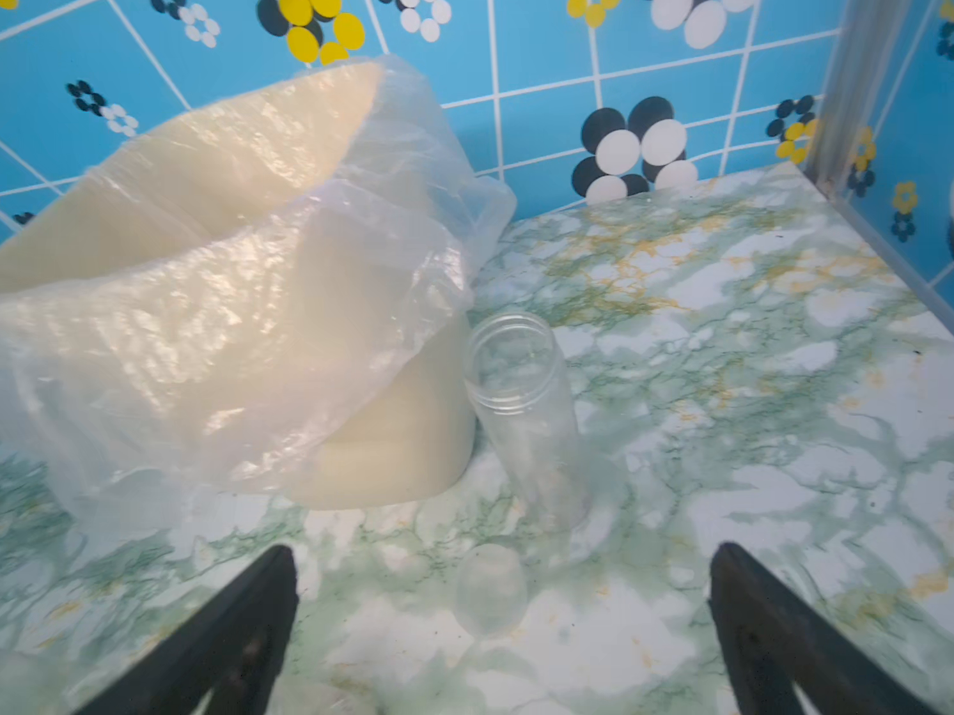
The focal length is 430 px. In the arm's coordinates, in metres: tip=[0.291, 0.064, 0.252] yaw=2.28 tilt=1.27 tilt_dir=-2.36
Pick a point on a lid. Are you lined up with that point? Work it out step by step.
Lid: at (490, 586)
Going straight down, the gripper lands at: (583, 713)
Offset right in the image ≈ -0.055 m
Offset up in the image ≈ 0.065 m
Image right, in the arm's axes = (cos(yaw), sin(yaw)) = (cos(2.28), sin(2.28)) = (-0.651, 0.759)
Image up, in the arm's axes = (-sin(yaw), cos(yaw)) = (-0.759, -0.651)
Move = offset right · image right + offset up · image up = -0.055 · (-0.651, 0.759) + 0.065 · (-0.759, -0.651) = (-0.014, -0.084) m
New position = tip + move = (0.291, 0.064) + (-0.014, -0.084) = (0.277, -0.020) m
Distance to move = √((-0.014)² + (-0.084)²) = 0.085 m
Lined up (within 0.02 m)? 0.085 ≥ 0.02, so no
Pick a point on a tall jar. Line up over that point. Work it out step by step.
Tall jar: at (523, 414)
Going straight down, the gripper lands at: (583, 713)
Offset right in the image ≈ -0.003 m
Offset up in the image ≈ 0.092 m
Image right, in the arm's axes = (cos(yaw), sin(yaw)) = (cos(2.28), sin(2.28)) = (-0.651, 0.759)
Image up, in the arm's axes = (-sin(yaw), cos(yaw)) = (-0.759, -0.651)
Move = offset right · image right + offset up · image up = -0.003 · (-0.651, 0.759) + 0.092 · (-0.759, -0.651) = (-0.068, -0.062) m
New position = tip + move = (0.291, 0.064) + (-0.068, -0.062) = (0.223, 0.002) m
Distance to move = √((-0.068)² + (-0.062)²) = 0.092 m
Already lined up (within 0.02 m)? 0.092 ≥ 0.02, so no
